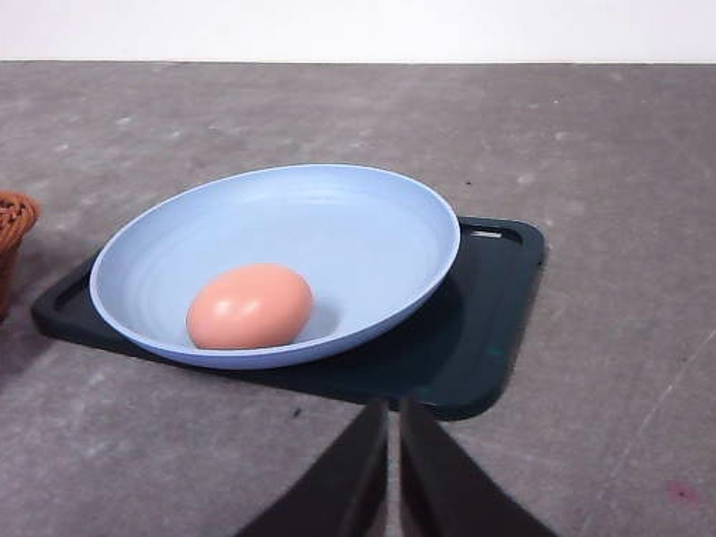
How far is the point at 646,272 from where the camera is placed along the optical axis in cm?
35.0

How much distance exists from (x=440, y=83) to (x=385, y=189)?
0.289m

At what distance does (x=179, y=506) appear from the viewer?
10.11 inches

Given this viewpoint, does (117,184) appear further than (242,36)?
No

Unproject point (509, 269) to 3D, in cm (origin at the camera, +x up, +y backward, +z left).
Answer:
(0.0, -36.0, -8.5)

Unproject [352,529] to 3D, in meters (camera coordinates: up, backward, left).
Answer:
(-0.031, -0.078, 0.001)

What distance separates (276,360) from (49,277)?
208 mm

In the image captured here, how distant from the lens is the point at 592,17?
2.112ft

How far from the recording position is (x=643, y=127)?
51.3 centimetres

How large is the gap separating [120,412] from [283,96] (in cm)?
44.1

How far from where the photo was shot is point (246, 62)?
798 mm

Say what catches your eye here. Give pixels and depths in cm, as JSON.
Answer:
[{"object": "egg", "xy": [250, 306], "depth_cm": 29.2}]

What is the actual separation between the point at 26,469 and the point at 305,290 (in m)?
0.139

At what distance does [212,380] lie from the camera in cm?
31.6

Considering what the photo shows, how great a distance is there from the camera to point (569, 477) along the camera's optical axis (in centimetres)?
24.6

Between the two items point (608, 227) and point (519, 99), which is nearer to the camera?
point (608, 227)

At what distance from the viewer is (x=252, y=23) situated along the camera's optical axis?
2.524ft

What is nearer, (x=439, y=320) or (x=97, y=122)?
(x=439, y=320)
